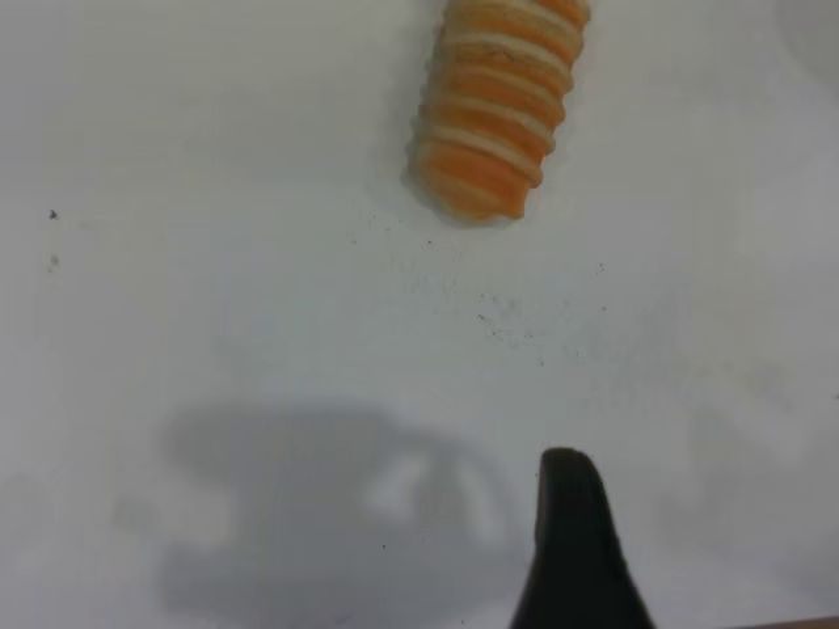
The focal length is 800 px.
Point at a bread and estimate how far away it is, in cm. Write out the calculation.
Pixel: (498, 106)
Edge pixels: (427, 85), (562, 120)
Size in pixels = √((562 - 427)² + (120 - 85)²) = 139 px
True size ≈ 5.5 cm
Depth = focal length × true size / size in pixels = 800 × 5.5 / 139 = 31.7 cm
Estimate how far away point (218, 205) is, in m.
0.340
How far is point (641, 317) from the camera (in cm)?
36.0
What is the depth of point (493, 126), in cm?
30.2
